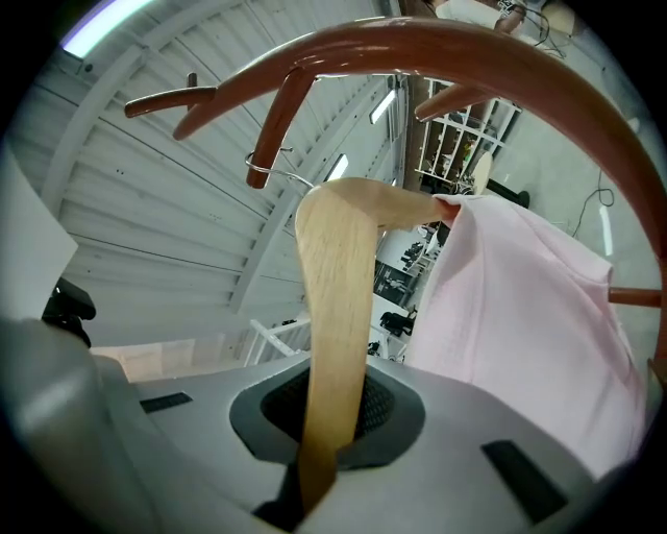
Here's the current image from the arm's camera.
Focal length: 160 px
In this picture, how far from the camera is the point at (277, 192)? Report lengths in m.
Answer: It's 1.78 m away.
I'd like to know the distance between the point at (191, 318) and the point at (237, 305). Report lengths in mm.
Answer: Looks like 616 mm.
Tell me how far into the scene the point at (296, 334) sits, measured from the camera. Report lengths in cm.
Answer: It's about 142 cm away.
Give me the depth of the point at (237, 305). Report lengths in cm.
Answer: Its depth is about 183 cm.
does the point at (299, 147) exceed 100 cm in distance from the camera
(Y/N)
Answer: Y
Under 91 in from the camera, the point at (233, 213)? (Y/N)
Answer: Y
